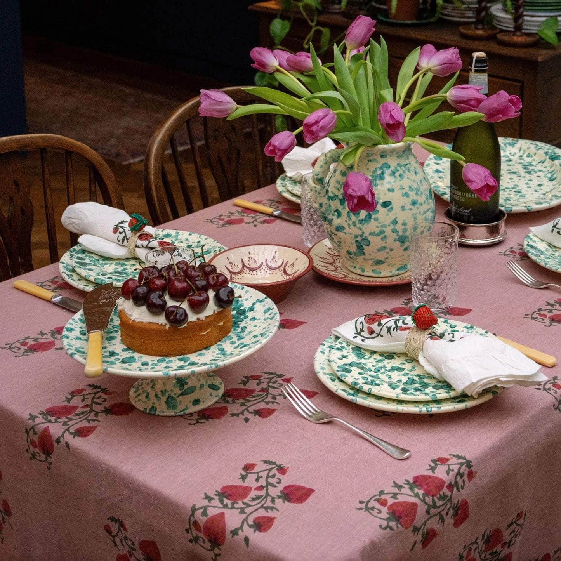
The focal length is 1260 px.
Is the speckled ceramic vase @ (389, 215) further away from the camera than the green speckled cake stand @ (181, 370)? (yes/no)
yes

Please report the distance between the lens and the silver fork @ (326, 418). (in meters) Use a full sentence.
Seen from the camera, the silver fork @ (326, 418) lies at a depth of 1.629 m.

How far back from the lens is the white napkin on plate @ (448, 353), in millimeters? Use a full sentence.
Measured from the camera, the white napkin on plate @ (448, 353) is 1645 mm away.

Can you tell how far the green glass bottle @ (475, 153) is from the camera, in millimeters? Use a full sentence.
The distance between the lens and the green glass bottle @ (475, 153) is 2238 mm.

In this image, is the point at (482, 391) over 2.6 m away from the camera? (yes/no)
no

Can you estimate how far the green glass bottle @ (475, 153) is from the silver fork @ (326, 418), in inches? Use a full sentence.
The straight-line distance between the silver fork @ (326, 418) and the green glass bottle @ (475, 153) is 30.9 in.

